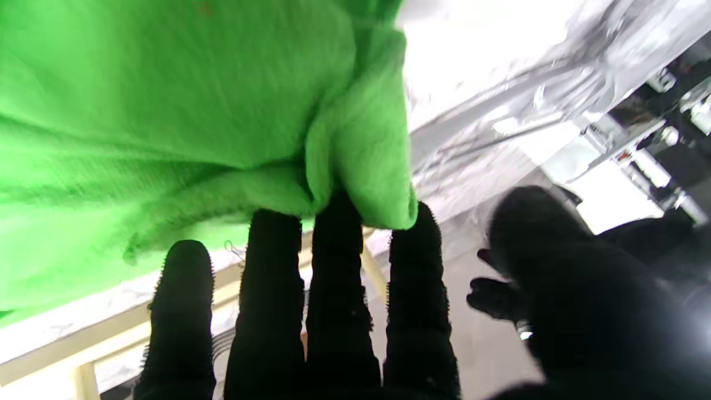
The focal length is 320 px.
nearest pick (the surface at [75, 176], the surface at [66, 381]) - the surface at [75, 176]
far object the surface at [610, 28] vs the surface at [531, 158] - the surface at [531, 158]
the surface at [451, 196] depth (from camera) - 527 mm
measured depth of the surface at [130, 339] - 233 mm
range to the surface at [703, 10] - 401 mm
